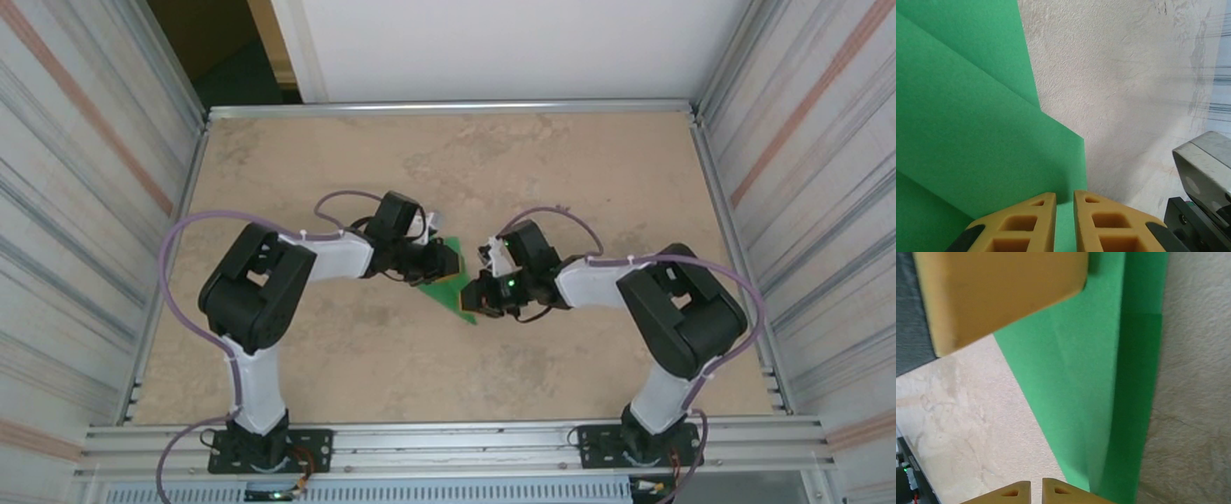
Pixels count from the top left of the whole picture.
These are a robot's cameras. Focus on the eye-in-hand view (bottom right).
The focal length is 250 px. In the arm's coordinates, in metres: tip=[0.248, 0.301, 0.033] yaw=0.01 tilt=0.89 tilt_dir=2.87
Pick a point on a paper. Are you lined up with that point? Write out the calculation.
Paper: pixel (1087, 378)
Going straight down, the gripper lands at: (1076, 471)
Offset right in the picture ≈ 0.008 m
Offset up in the picture ≈ 0.042 m
Picture right, in the arm's axes = (cos(yaw), sin(yaw)) = (cos(0.01), sin(0.01)) = (1.000, 0.010)
Picture up, in the arm's axes = (-sin(yaw), cos(yaw)) = (-0.010, 1.000)
Move = offset right · picture right + offset up · picture up = 0.008 · (1.000, 0.010) + 0.042 · (-0.010, 1.000) = (0.008, 0.042) m
Target = tip + move = (0.248, 0.301) + (0.008, 0.042) = (0.256, 0.343) m
Distance to move = √(0.008² + 0.042²) = 0.043 m
Lined up (within 0.02 m)? 0.043 ≥ 0.02, so no
